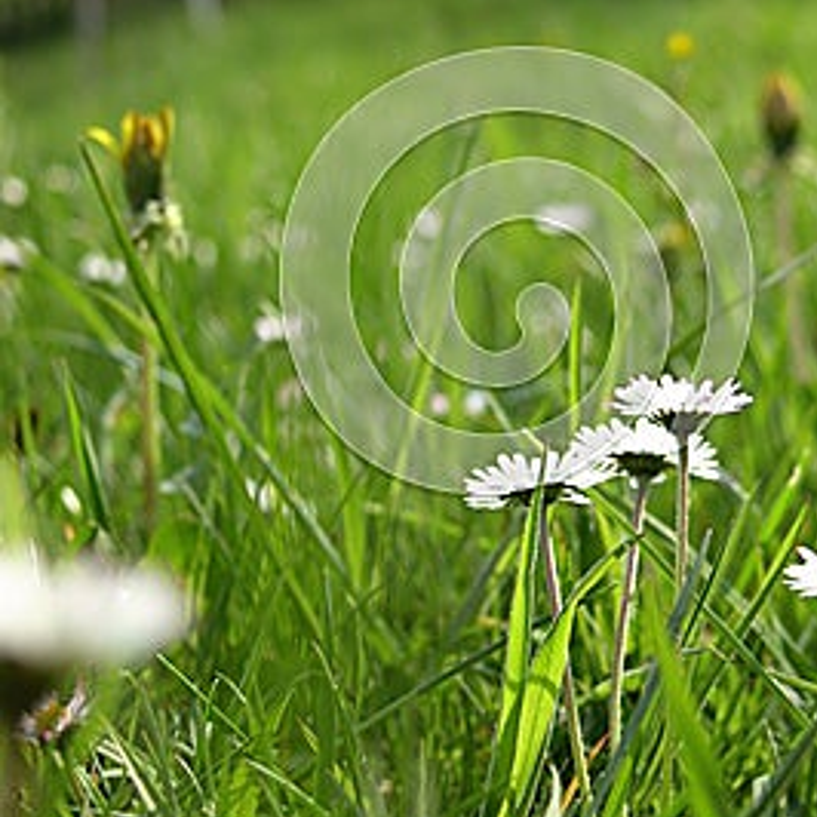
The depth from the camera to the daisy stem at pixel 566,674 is 50.9 centimeters.
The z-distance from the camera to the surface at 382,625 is 59.3 centimeters.
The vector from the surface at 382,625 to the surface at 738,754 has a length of 7.6 centimeters.
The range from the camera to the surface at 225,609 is 58.4 centimeters.
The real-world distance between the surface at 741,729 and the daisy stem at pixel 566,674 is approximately 6.7 centimeters.
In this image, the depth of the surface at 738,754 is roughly 55.3 centimeters.
